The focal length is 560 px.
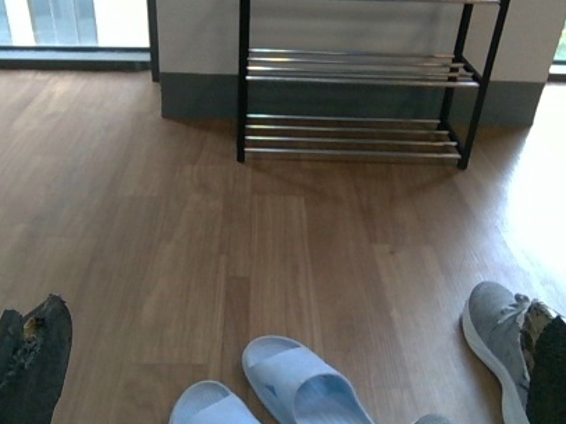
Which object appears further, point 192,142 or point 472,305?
point 192,142

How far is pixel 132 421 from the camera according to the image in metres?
0.661

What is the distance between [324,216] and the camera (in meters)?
1.023

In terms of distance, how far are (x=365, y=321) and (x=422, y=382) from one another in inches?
4.63

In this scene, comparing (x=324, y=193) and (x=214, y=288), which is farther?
(x=324, y=193)

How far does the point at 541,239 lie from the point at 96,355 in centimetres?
75.5

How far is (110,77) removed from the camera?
1.611 m

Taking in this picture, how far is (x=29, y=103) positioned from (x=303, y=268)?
0.965 m

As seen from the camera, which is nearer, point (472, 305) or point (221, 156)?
point (472, 305)

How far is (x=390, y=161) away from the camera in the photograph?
1210 mm

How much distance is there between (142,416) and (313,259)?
37.5cm

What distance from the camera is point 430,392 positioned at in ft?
2.371

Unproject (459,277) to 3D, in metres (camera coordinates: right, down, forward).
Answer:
(0.277, 0.102, 0.898)

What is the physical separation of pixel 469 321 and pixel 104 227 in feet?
2.006

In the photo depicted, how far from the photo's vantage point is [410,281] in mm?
884

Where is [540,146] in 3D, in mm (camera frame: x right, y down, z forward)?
(584, -150, 1303)

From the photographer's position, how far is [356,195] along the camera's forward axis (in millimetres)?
1087

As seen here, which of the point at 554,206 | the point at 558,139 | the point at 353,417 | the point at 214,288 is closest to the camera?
the point at 353,417

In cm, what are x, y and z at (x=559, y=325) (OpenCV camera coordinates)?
(4.5, 1.9, 9.5)

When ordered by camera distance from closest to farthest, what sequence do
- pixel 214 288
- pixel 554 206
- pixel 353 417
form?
1. pixel 353 417
2. pixel 214 288
3. pixel 554 206

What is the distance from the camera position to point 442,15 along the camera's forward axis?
4.068ft

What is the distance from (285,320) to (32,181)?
0.624 metres

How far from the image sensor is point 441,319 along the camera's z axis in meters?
0.824
